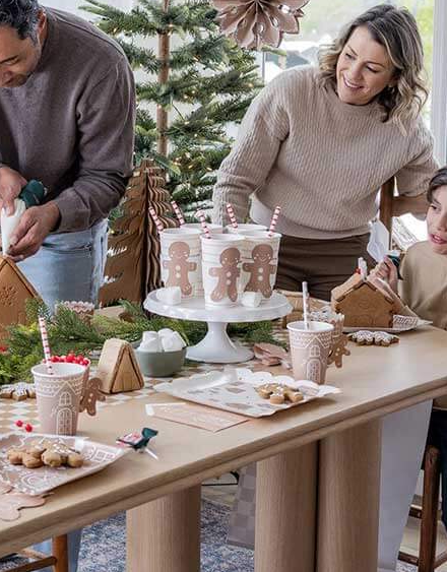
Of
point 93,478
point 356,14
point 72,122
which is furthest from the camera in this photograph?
point 356,14

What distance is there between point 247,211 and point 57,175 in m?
0.53

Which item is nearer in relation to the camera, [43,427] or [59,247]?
[43,427]

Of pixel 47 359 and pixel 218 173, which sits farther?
pixel 218 173

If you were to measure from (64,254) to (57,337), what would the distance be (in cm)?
64

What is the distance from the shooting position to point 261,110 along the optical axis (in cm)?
291

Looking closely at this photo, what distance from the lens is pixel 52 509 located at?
1465 mm

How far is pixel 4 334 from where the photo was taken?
2110 millimetres

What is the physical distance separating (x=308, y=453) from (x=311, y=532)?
0.57ft

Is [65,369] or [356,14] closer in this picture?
[65,369]

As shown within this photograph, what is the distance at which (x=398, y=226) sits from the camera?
11.2ft

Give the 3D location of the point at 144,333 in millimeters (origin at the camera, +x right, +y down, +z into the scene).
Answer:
(-146, 88, 2085)

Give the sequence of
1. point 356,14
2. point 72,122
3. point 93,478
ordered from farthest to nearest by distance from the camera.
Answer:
1. point 356,14
2. point 72,122
3. point 93,478

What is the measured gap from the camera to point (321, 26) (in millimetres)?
4062

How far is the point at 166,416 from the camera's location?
1838 mm

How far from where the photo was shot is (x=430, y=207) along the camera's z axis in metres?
2.67

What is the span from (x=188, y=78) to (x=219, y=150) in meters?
0.25

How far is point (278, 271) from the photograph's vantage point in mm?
2978

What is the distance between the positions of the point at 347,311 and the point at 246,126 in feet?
2.43

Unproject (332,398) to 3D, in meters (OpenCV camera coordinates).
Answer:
(0.19, 0.19, 1.96)

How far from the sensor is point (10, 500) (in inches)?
58.2

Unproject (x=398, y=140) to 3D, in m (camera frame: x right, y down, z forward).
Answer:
(0.45, -0.37, 2.91)

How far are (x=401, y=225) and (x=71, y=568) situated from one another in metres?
1.43
